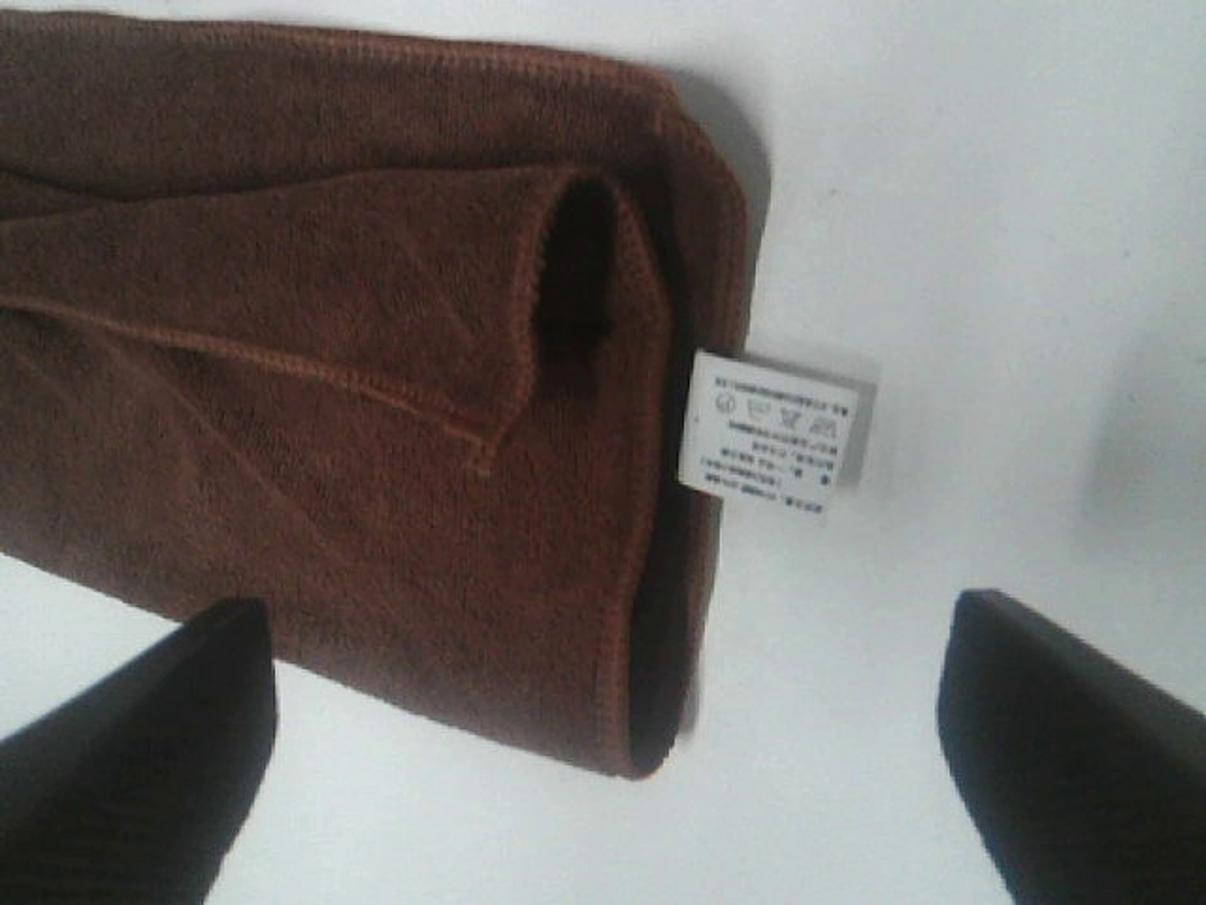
The small white tag has a width of 2.9 centimeters.
From where the picture was taken, the small white tag is about 17.2 centimeters away.
